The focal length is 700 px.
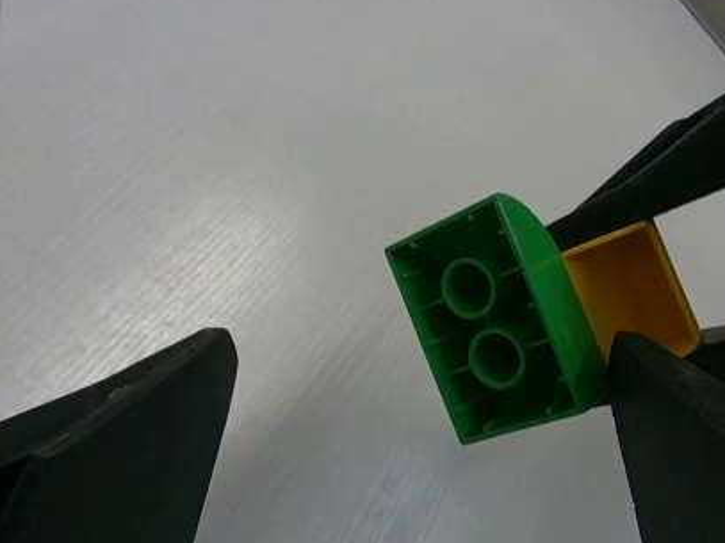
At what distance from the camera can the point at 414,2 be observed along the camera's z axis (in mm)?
431

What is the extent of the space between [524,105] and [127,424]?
15.52 inches

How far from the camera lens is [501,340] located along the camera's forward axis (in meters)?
0.151

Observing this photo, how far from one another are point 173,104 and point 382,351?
0.153 metres

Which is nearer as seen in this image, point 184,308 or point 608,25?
point 184,308

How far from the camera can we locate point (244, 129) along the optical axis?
1.144 feet

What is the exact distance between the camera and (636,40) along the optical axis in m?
0.539

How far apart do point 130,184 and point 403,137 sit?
15.1cm

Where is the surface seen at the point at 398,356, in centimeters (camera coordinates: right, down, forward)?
(1.8, 4.3, 34.9)

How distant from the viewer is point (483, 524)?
0.342m

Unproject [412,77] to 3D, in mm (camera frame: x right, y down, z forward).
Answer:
(30, -115, 411)

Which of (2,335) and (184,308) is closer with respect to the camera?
(2,335)

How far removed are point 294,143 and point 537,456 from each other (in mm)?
210

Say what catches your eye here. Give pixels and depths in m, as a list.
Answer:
- yellow brick [635,285]: 0.158 m
- green brick [496,323]: 0.146 m

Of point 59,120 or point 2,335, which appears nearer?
point 2,335

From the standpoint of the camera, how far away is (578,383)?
0.136m

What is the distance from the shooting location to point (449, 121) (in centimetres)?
41.4

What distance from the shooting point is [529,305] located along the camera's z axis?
14.3cm
